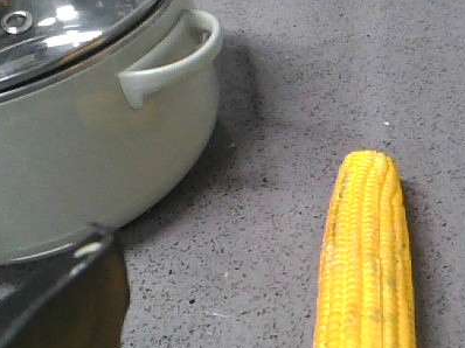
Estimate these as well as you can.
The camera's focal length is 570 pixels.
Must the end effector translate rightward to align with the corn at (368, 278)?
yep
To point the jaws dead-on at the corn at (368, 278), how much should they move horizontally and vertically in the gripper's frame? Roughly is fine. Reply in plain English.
In the tool frame, pointing the fingers straight at the corn at (368, 278) calls for a shift of 3 centimeters right and 11 centimeters down.
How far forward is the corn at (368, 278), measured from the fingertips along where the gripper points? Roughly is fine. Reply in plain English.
Measured along the approach axis, the fingertips are short of the corn at (368, 278) by 14 centimeters.
